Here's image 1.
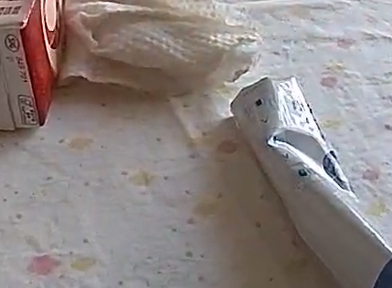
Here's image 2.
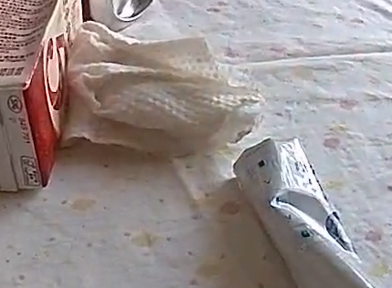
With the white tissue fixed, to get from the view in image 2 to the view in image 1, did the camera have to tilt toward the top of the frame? no
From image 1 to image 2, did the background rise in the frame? no
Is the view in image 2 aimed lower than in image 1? no
